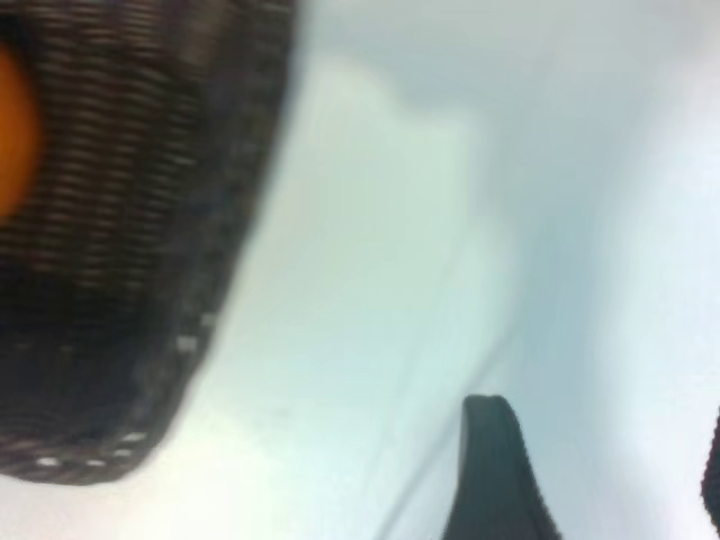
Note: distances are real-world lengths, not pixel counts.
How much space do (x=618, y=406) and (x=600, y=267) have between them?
0.087 meters

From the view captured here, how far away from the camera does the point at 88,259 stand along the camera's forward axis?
281 millimetres

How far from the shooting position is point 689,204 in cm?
36.5

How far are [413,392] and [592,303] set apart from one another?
12.6 cm

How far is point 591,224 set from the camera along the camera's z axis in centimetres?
36.4

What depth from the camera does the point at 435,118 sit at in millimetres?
335

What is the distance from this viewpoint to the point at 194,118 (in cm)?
28.4

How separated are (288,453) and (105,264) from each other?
147 millimetres

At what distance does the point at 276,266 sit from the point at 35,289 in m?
0.117

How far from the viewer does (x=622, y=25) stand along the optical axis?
1.167ft

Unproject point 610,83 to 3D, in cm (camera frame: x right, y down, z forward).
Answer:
(15.3, -10.8, 36.1)

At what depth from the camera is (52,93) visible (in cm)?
26.7

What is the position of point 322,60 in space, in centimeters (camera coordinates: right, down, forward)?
(-2.2, -10.7, 31.4)

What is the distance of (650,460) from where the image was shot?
35.9 cm

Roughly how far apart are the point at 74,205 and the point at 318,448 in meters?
0.186

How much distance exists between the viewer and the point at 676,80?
0.361m

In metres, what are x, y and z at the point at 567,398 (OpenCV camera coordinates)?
(0.127, 0.088, 0.362)

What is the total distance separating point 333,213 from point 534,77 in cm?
14.8
